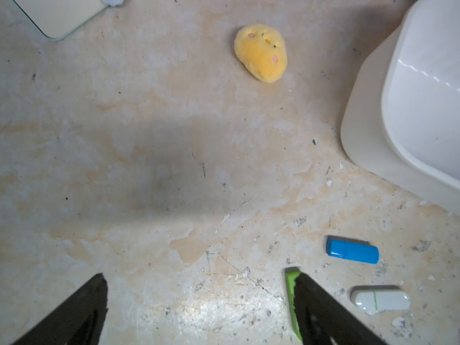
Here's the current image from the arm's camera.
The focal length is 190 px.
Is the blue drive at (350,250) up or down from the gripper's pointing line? down
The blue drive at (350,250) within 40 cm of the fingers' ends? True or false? true
